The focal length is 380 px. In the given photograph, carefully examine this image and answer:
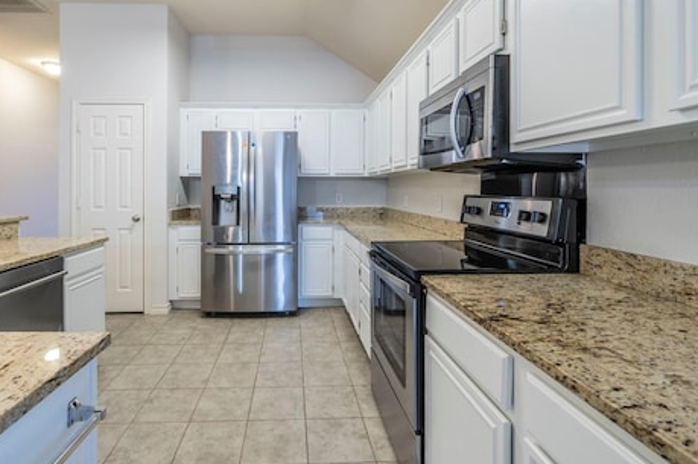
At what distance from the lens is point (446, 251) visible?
79.6 inches

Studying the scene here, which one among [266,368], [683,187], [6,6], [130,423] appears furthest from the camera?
[6,6]

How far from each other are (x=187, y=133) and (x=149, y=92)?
20.6 inches

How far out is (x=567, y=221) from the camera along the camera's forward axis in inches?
60.9

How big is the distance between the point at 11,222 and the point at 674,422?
308 cm

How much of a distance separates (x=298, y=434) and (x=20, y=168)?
6.14 m

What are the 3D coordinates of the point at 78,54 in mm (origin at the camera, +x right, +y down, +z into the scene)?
(-2603, -1710, 3322)

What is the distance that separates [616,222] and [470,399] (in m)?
0.81

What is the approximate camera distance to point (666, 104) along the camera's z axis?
911 mm

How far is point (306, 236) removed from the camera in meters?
3.87

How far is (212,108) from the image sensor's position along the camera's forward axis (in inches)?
149

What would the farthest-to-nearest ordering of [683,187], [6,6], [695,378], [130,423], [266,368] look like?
[6,6] → [266,368] → [130,423] → [683,187] → [695,378]

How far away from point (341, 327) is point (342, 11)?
2.84 metres

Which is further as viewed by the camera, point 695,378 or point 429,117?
point 429,117

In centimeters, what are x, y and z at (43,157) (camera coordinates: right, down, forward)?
(-492, -120, 561)

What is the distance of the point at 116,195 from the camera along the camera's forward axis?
350 centimetres

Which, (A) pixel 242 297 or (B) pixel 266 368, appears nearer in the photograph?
(B) pixel 266 368

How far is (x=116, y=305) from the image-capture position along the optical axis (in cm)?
356

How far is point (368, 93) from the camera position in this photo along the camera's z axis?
4.44 meters

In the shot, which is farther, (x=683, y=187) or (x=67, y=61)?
(x=67, y=61)

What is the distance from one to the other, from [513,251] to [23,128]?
22.6 ft

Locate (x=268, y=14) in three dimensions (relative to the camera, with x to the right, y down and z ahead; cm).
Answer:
(-81, -217, 361)

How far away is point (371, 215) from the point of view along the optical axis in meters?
4.45
